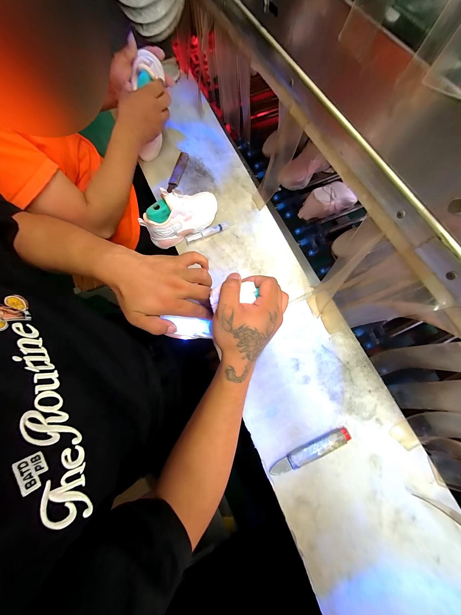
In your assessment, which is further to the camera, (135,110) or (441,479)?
(135,110)

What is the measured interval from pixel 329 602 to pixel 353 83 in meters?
0.777

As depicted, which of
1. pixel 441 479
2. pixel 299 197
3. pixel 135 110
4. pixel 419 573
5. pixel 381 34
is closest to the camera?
pixel 381 34

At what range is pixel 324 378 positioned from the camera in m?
0.410

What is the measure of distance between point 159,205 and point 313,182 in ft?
1.634

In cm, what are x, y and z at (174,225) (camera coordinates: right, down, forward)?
(-13.4, -19.7, 46.7)

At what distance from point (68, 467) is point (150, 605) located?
0.155m

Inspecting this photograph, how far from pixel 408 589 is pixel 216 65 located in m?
1.428

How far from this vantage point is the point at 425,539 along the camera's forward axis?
13.03 inches

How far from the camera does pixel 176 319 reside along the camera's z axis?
32.0 cm

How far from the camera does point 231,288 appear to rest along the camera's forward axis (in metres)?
0.239

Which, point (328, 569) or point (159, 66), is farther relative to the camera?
point (159, 66)

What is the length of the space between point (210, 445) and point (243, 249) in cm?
43.0

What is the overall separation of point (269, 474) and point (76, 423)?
33.7 cm

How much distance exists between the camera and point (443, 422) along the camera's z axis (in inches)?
13.09

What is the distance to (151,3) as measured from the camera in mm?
501

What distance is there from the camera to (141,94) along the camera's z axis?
1.402ft

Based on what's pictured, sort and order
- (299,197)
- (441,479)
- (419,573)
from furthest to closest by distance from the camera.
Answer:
(299,197) → (441,479) → (419,573)

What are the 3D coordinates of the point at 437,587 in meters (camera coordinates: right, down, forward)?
(0.328, 0.443, 0.309)

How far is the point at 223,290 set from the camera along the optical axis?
240 mm

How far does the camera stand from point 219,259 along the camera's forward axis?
509mm

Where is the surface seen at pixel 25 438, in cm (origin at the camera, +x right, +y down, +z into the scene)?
(-19.0, 12.2, 18.1)

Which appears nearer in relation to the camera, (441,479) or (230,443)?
(230,443)
